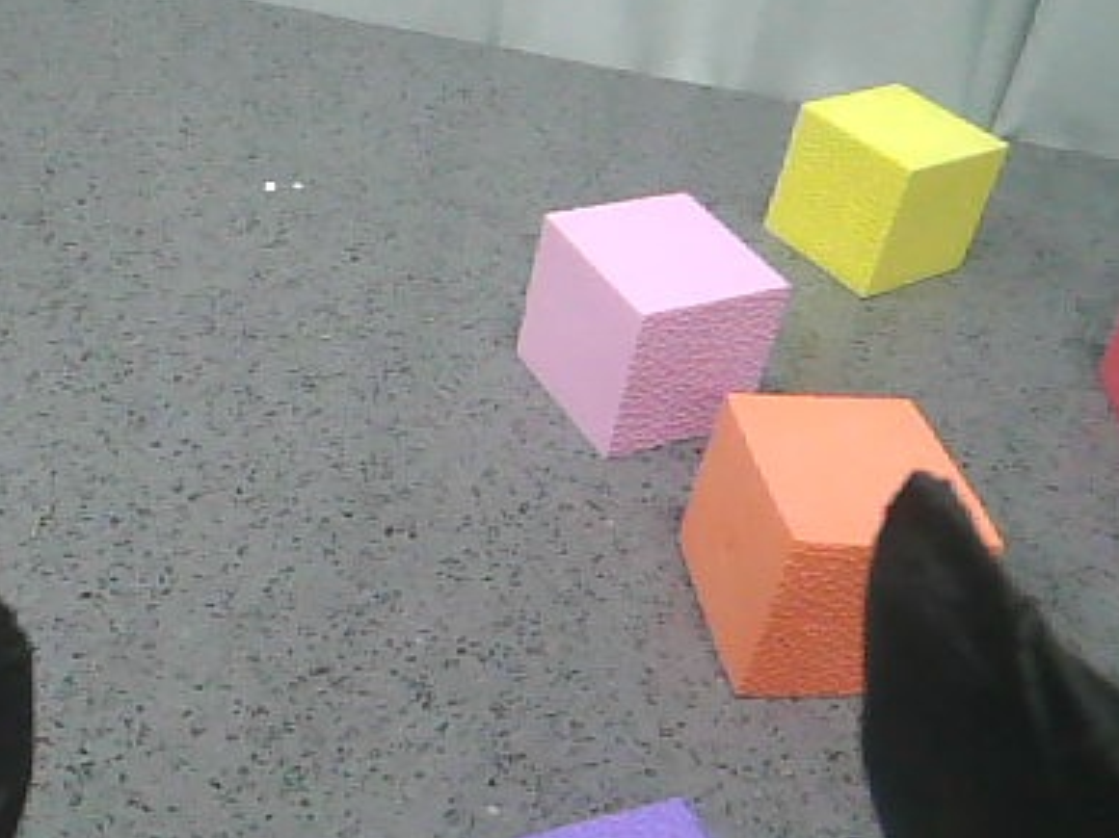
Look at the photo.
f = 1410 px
Does the bumpy top block located at (889, 180) come in wider than 2.3 inches? Write 1 for yes and 0 for no.
1
With respect to the bumpy top block located at (889, 180), what is the relative position of the smoother block located at (799, 484) along the camera's left/right, up/down and forward/back axes?
left: 2.9 inches, down: 3.9 inches and back: 6.8 inches
